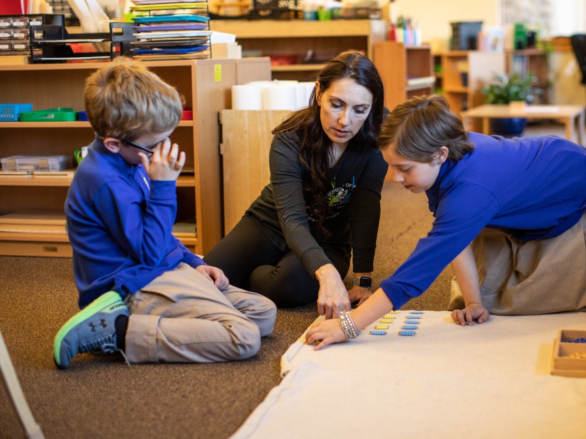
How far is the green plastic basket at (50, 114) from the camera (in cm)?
278.1
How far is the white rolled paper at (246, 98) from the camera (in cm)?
274.3
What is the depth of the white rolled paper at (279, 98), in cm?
271.7
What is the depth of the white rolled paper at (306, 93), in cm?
284.2
